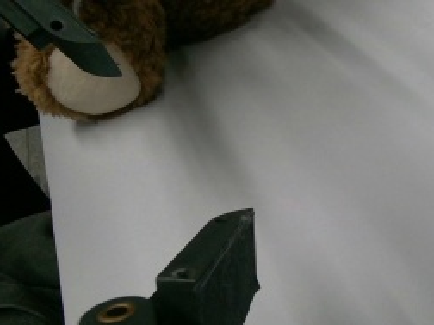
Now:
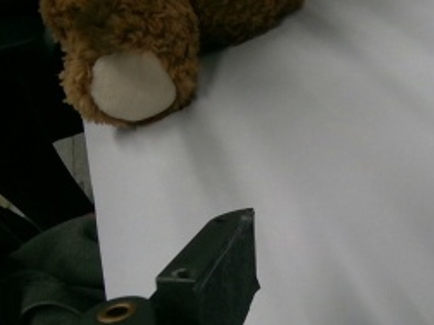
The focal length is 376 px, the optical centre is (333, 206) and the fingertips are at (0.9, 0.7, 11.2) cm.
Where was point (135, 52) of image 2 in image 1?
[97, 44]
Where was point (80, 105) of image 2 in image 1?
[35, 96]
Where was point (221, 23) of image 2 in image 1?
[189, 17]
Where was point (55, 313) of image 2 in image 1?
[14, 317]
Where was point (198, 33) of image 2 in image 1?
[165, 26]
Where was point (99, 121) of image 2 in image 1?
[56, 113]
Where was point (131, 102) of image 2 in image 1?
[92, 95]
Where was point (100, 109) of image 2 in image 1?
[58, 101]
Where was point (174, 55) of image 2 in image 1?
[139, 48]
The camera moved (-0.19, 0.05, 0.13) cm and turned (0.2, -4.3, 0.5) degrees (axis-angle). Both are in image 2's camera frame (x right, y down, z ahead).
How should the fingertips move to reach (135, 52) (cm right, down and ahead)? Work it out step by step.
Same point in image 1: (97, 44)
Lens distortion: small
Corrected for the turn = (97, 44) rotated by (-0.2, 4.3, -0.5) degrees = (134, 54)
Shift in y = 54 - 52 = 2 px, too small to triangulate
Depth by eye ≈ 22.1 cm
Right of the camera ≈ -11.8 cm
Down from the camera ≈ -9.2 cm
From the fingertips = (right, down, depth) - fingertips = (-11.8, -9.2, 22.1) - (0.9, 0.7, 11.2) = (-12.7, -9.9, 10.9) cm
If I closed now, would that point be between the fingertips? no
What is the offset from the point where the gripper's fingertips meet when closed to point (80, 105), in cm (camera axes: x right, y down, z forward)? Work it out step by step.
Same point in image 1: (35, 96)
Lens distortion: small
Corrected for the turn = (35, 96) rotated by (-0.2, 4.3, -0.5) degrees = (78, 106)
Shift in x = 78 - 80 = -2 px, too small to triangulate
Depth by eye ≈ 22.6 cm
Right of the camera ≈ -15.4 cm
Down from the camera ≈ -6.1 cm
From the fingertips = (right, down, depth) - fingertips = (-15.4, -6.1, 22.6) - (0.9, 0.7, 11.2) = (-16.3, -6.8, 11.4) cm
If I closed now, would that point be between the fingertips? no
